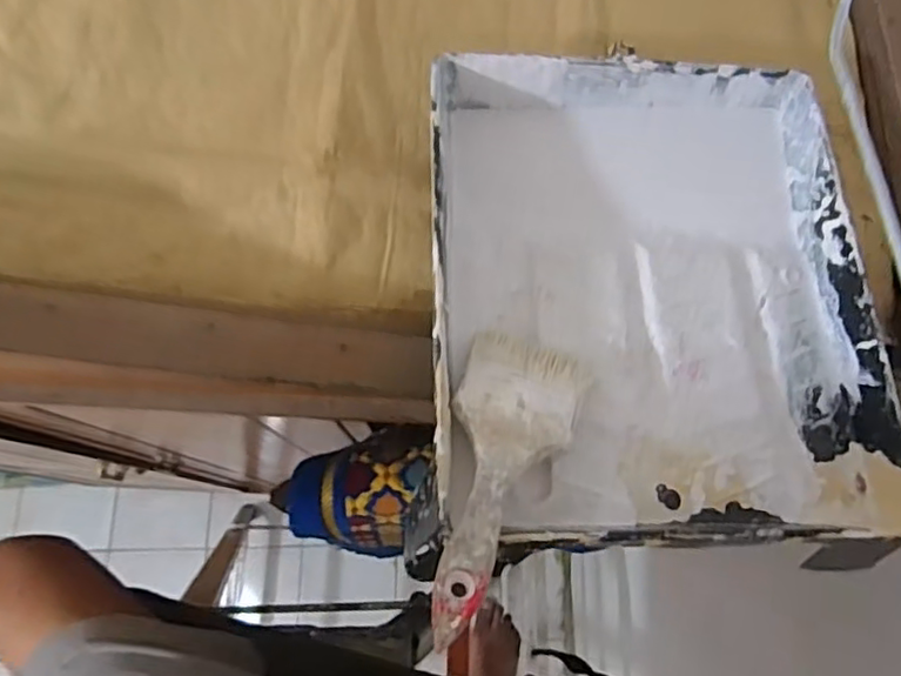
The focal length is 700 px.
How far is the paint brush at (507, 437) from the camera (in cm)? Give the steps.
Edges: (538, 346), (437, 651)
True size across the line of sight ≈ 17.9 cm
Size in pixels = √((538 − 437)² + (651 − 346)²) = 321 px
Distance = focal length × true size / size in pixels = 700 × 17.9 / 321 = 39.0 cm
